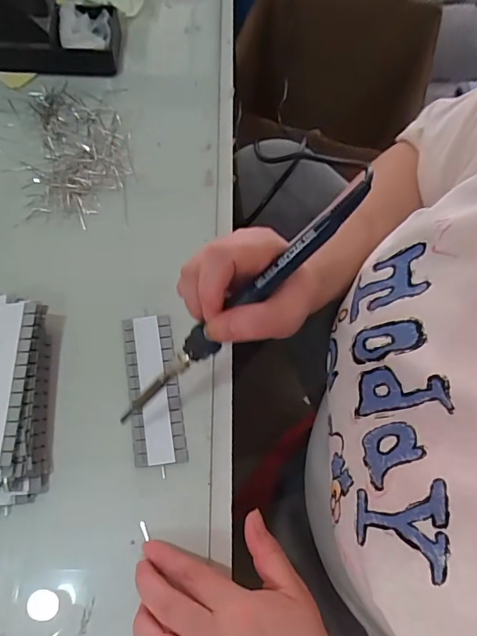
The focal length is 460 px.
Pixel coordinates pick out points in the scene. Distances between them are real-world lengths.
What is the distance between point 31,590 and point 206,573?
123 millimetres

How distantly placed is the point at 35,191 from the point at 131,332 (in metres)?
0.181

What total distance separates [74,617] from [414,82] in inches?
54.98

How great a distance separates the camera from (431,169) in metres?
0.379

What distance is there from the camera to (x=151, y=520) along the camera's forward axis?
316mm

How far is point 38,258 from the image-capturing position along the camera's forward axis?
0.459 meters

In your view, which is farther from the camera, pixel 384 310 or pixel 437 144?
pixel 437 144

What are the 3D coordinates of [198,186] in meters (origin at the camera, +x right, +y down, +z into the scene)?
(-0.041, -0.124, 0.479)

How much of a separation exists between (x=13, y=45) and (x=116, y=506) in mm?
490

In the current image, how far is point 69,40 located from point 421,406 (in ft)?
1.696

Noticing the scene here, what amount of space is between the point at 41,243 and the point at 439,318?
35.5 cm

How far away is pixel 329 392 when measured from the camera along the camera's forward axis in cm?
34.1

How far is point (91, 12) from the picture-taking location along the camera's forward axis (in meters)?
0.564

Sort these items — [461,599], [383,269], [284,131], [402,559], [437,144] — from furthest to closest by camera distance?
1. [284,131]
2. [437,144]
3. [383,269]
4. [402,559]
5. [461,599]

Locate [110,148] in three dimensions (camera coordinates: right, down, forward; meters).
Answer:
(-0.129, -0.163, 0.483)

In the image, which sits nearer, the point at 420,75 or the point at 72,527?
the point at 72,527

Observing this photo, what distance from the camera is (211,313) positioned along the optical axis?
28.4 cm

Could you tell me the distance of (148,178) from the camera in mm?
480

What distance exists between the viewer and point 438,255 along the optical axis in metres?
0.294

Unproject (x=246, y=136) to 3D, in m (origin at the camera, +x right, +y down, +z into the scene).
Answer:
(0.011, -0.316, 0.906)

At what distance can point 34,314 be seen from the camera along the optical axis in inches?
13.73

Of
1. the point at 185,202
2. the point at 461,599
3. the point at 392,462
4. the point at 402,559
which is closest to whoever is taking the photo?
the point at 461,599

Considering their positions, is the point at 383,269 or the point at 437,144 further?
the point at 437,144
